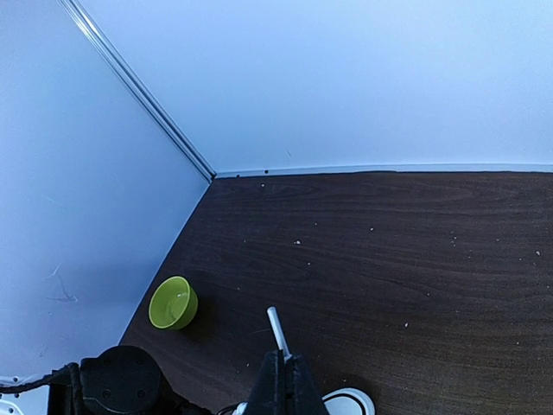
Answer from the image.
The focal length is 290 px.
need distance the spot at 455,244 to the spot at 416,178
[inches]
The real-world distance between the spot at 455,244 and the spot at 416,178 is approximately 6.3 inches.
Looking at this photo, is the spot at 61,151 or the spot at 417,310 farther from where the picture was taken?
Comparing the spot at 61,151 with the spot at 417,310, the object at greater depth is the spot at 61,151.
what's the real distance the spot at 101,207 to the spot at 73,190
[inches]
The spot at 73,190 lies at a distance from the spot at 101,207 of about 3.3 inches.
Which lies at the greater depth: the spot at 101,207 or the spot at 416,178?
Of the spot at 101,207 and the spot at 416,178, the one farther from the camera is the spot at 101,207.
